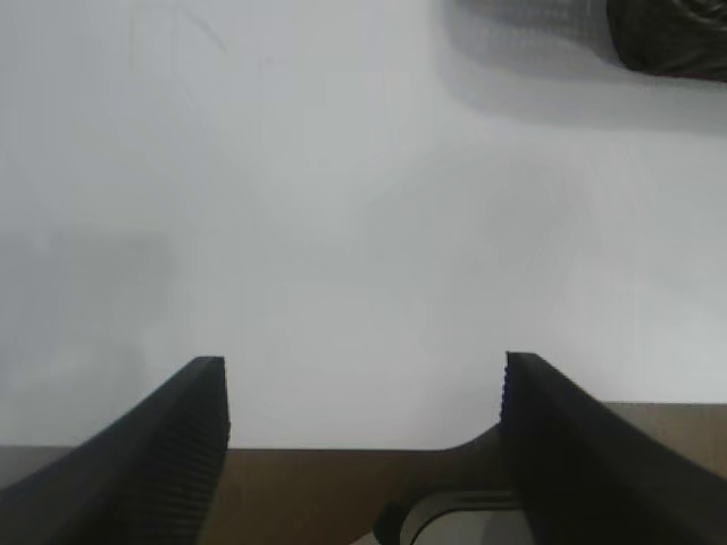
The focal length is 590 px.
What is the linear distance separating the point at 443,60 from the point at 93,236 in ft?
0.71

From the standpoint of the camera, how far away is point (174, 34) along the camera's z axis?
0.34 meters

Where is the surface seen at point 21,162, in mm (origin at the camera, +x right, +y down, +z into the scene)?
(-186, -51, 315)

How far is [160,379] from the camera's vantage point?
29.4 centimetres

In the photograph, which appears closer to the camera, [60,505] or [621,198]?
[60,505]

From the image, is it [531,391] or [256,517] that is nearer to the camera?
[531,391]

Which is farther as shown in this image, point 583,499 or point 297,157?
point 297,157

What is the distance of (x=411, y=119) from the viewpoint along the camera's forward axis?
33.1cm

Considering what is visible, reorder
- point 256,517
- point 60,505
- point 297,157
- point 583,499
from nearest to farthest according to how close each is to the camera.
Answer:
1. point 60,505
2. point 583,499
3. point 256,517
4. point 297,157

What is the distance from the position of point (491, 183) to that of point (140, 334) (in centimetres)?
20.2

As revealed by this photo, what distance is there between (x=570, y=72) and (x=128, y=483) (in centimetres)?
33.4

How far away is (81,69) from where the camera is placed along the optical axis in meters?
0.33

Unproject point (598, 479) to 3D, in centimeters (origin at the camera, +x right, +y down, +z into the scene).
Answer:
(3.2, 3.1, 8.3)

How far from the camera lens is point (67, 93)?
0.33 metres

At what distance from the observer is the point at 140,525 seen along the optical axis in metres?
0.07

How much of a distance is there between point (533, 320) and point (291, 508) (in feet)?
0.50

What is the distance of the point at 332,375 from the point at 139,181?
5.77 inches

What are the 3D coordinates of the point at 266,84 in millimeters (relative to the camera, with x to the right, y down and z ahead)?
(-59, -98, 332)

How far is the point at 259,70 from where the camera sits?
334mm

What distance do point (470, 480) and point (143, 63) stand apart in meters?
0.28

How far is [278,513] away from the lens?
11.17 inches

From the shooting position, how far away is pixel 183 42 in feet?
1.10

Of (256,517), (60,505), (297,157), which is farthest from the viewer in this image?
(297,157)
